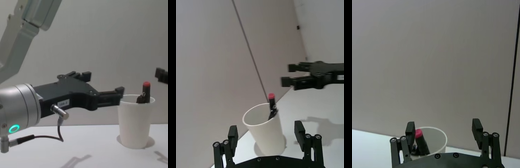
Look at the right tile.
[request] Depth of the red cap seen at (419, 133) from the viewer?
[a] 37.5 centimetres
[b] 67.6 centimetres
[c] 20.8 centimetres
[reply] [c]
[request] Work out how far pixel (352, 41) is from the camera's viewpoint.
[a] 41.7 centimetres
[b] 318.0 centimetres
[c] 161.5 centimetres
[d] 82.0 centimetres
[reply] [a]
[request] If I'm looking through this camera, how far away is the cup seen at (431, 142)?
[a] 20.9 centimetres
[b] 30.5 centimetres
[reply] [b]
